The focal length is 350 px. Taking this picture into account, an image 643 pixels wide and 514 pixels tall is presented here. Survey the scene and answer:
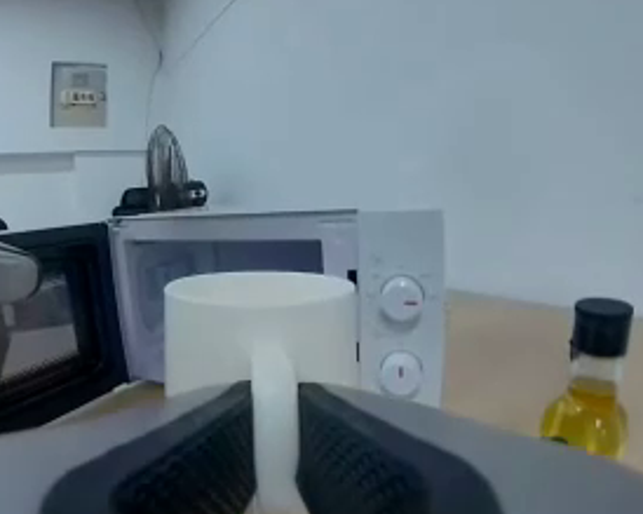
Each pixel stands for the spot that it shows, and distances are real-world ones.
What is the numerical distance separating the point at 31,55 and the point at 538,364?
3.386 meters

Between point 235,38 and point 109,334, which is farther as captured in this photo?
point 235,38

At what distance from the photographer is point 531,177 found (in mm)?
768

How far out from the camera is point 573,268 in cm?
73.1

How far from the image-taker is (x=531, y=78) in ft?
2.325

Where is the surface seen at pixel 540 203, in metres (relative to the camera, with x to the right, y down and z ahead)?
(0.515, -0.112, 0.763)

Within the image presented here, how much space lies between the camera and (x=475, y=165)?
870 millimetres

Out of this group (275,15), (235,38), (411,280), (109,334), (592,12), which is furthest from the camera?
(235,38)

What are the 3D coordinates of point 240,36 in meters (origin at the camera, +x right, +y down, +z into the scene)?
(-0.410, -1.142, 1.586)

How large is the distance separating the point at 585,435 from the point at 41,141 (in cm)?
317.4

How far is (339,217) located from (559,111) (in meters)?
0.673

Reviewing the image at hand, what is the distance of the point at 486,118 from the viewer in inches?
32.19

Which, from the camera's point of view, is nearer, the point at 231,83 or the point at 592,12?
the point at 592,12

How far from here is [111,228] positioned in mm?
423

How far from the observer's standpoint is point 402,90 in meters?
0.984

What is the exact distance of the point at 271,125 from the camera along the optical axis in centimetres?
150.9

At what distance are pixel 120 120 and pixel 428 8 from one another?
2.610 metres

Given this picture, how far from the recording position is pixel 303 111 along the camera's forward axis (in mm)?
1331

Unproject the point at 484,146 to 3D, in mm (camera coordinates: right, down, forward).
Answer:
(420, -269, 840)

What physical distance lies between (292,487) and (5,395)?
0.410 metres

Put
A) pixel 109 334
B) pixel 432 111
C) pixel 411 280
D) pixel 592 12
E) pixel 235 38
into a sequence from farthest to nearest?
pixel 235 38 > pixel 432 111 > pixel 592 12 > pixel 109 334 > pixel 411 280

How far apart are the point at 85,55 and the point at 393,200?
109.54 inches

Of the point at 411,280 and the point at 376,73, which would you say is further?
the point at 376,73
